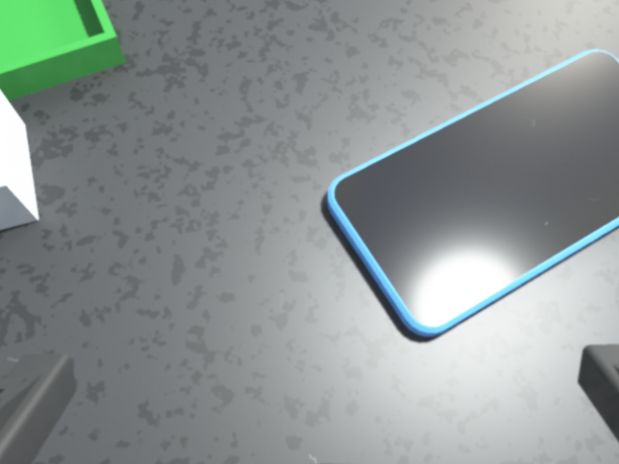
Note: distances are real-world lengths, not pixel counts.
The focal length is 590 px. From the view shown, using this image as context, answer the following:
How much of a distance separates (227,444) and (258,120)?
0.127 metres

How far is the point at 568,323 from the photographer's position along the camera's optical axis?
214mm

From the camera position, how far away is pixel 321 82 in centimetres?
25.4

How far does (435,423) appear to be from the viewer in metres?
0.199

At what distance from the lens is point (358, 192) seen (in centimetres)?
22.4

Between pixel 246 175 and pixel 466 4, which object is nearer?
pixel 246 175

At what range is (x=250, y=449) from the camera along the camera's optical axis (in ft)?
0.635

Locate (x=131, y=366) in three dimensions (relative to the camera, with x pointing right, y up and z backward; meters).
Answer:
(-0.061, -0.046, -0.203)

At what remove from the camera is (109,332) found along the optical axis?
0.207 m

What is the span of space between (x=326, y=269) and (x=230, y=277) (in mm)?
35

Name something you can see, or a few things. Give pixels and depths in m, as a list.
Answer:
- phone (492, 194): 0.225 m

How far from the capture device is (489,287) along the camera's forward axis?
0.210 m

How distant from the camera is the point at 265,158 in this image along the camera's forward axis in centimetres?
23.8

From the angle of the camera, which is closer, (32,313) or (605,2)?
(32,313)

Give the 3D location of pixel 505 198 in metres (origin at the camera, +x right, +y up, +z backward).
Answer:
(0.074, 0.013, -0.225)

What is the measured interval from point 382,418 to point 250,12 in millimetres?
183

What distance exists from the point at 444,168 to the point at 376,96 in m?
0.046
